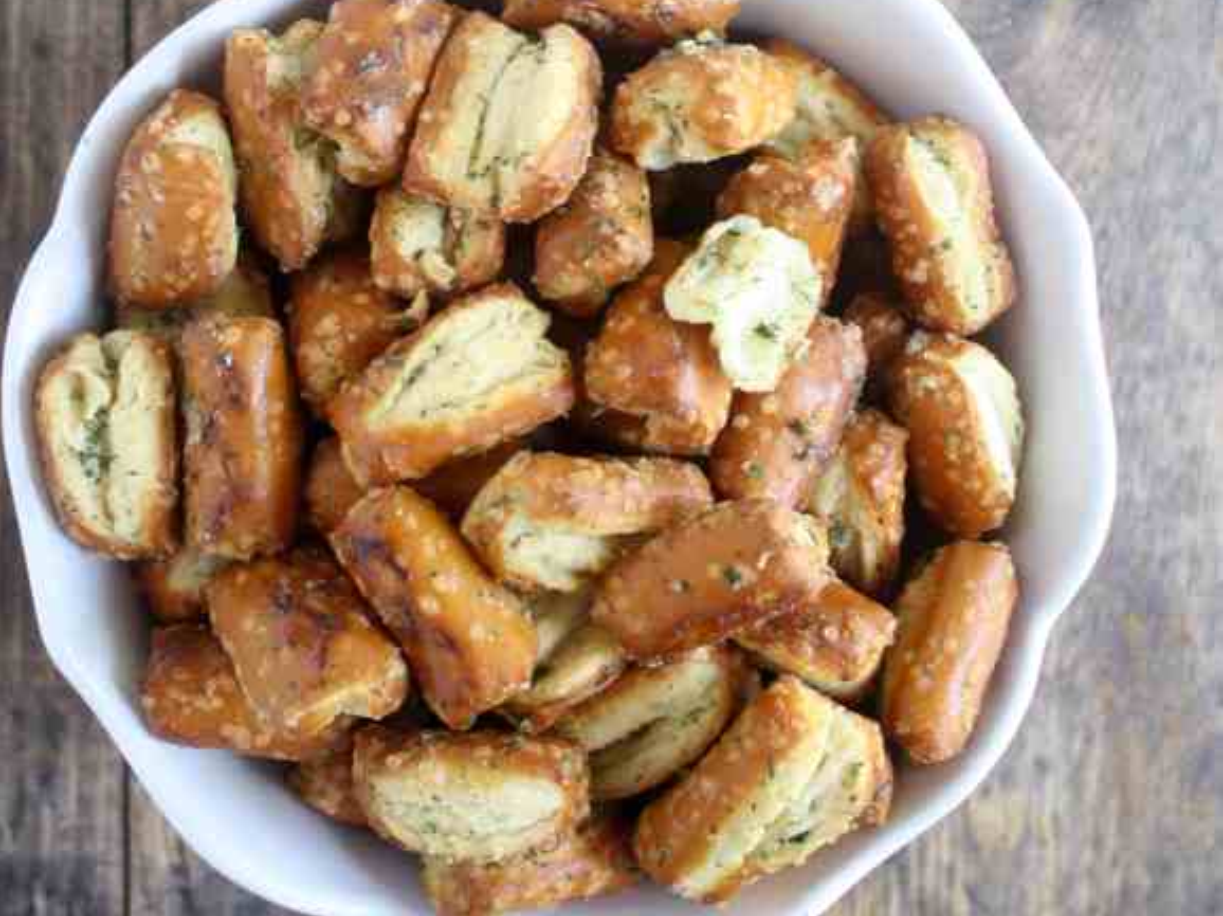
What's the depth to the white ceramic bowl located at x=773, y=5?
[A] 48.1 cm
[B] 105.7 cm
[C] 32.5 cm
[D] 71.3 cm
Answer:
[A] 48.1 cm
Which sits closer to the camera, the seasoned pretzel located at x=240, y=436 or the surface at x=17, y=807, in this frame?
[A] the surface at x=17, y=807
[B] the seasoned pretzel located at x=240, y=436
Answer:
[B] the seasoned pretzel located at x=240, y=436
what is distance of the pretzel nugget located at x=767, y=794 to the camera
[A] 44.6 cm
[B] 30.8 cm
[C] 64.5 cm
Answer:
[A] 44.6 cm
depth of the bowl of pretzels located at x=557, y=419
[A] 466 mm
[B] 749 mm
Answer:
[A] 466 mm
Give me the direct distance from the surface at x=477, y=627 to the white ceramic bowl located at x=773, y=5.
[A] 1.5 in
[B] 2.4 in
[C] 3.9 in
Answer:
[C] 3.9 in
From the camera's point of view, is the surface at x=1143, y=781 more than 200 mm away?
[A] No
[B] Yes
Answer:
[B] Yes
